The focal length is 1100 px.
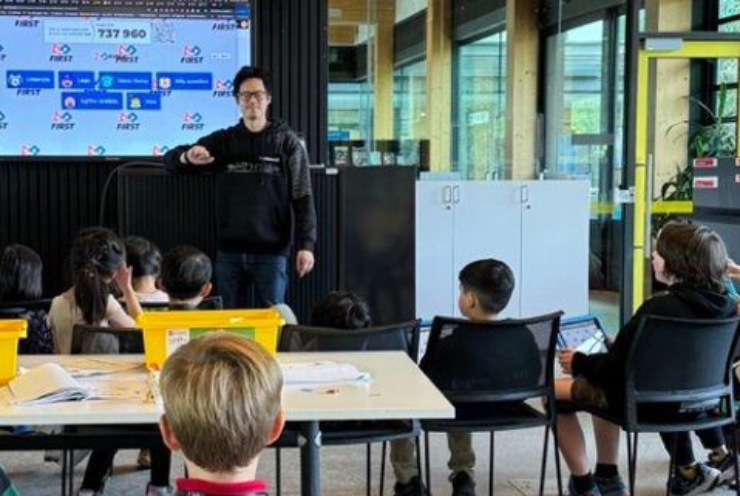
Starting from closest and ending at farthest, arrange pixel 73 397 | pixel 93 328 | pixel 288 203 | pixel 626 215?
pixel 73 397 → pixel 93 328 → pixel 288 203 → pixel 626 215

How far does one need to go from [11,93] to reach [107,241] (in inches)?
97.9

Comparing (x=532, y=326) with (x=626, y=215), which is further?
(x=626, y=215)

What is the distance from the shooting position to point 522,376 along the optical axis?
3.71m

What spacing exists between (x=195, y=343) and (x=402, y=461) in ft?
8.27

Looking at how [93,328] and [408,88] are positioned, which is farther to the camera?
[408,88]

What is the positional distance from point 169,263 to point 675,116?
562cm

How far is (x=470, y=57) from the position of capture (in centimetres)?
861

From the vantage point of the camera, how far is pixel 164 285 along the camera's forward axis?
4.04 m

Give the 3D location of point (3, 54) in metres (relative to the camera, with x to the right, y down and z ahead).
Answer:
(-2.03, -1.07, 5.98)

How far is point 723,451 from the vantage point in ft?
15.1

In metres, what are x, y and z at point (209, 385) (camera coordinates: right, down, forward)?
(-0.25, 0.21, 1.68)

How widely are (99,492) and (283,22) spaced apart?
334 cm

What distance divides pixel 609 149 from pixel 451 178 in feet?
4.45

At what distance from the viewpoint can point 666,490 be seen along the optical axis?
4590 millimetres

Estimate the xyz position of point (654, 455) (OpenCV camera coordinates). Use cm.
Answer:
(131, 96, 521)

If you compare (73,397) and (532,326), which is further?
(532,326)

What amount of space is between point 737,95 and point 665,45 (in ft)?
2.73

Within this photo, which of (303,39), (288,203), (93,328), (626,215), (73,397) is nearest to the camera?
(73,397)

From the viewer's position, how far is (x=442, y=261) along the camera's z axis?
7572mm

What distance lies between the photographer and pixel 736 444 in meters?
4.19

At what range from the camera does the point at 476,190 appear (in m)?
7.60

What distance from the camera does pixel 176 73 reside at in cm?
620
